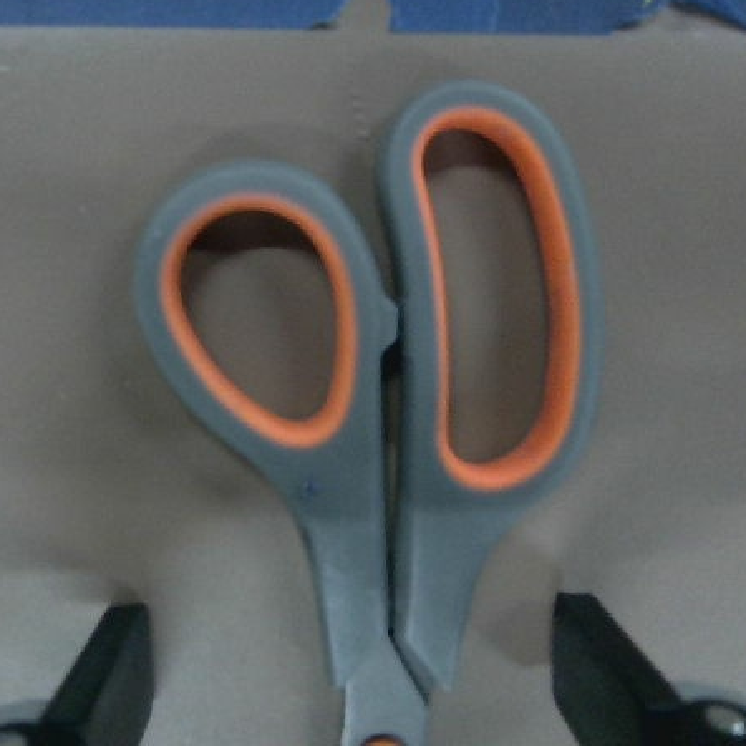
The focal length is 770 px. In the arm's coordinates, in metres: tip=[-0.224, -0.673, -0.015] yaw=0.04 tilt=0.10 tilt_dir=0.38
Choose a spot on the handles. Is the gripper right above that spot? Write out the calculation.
Handles: pixel (357, 581)
Spot straight below the gripper: (346, 625)
Offset right in the picture ≈ -0.002 m
Offset up in the picture ≈ 0.019 m
Picture right, in the arm's axes = (cos(yaw), sin(yaw)) = (cos(0.04), sin(0.04)) = (0.999, 0.040)
Picture up, in the arm's axes = (-sin(yaw), cos(yaw)) = (-0.040, 0.999)
Move = offset right × picture right + offset up × picture up = -0.002 × (0.999, 0.040) + 0.019 × (-0.040, 0.999) = (-0.003, 0.019) m
New position = tip + move = (-0.224, -0.673) + (-0.003, 0.019) = (-0.227, -0.654) m
Length of the move = √((-0.003)² + 0.019²) = 0.019 m
Lined up (within 0.02 m)? 0.019 < 0.02, so yes
